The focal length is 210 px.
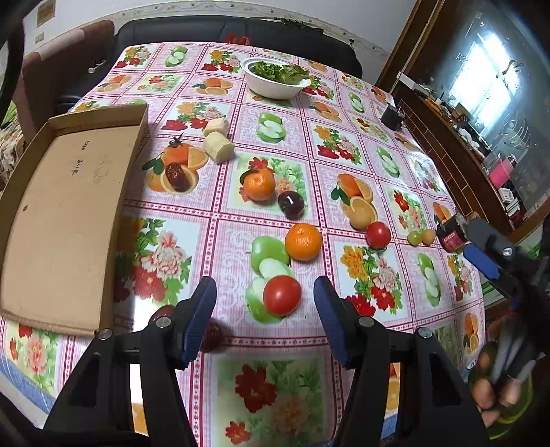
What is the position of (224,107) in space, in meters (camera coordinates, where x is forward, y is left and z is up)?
(0.324, 0.069, 0.206)

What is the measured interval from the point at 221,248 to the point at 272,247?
5.1 centimetres

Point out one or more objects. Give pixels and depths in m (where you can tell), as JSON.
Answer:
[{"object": "dark red fruit", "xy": [213, 339], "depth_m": 0.144}, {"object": "shallow cardboard tray", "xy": [62, 220]}, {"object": "tangerine", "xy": [259, 184], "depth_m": 0.218}, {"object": "red date", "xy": [175, 176], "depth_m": 0.208}, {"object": "dark plum", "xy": [291, 205], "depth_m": 0.225}, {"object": "red tomato", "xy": [282, 295], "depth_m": 0.162}]

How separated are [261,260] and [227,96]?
0.321 meters

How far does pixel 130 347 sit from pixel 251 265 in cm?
14.2

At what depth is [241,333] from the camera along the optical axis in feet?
0.531

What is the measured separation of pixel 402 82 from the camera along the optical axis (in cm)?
95.7

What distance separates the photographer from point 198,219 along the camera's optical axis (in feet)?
0.690

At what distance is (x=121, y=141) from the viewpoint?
23.4cm

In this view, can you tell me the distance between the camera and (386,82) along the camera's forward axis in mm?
1166

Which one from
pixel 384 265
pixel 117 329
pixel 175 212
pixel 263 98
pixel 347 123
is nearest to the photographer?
pixel 117 329

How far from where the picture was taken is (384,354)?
0.181ft

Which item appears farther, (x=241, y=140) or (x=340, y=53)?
(x=340, y=53)

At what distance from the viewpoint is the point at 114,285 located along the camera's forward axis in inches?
5.99

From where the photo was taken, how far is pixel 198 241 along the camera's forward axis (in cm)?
19.8

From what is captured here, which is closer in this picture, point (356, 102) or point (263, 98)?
point (263, 98)

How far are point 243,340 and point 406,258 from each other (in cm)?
24.4

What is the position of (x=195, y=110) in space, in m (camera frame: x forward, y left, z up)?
(0.305, 0.116, 0.192)
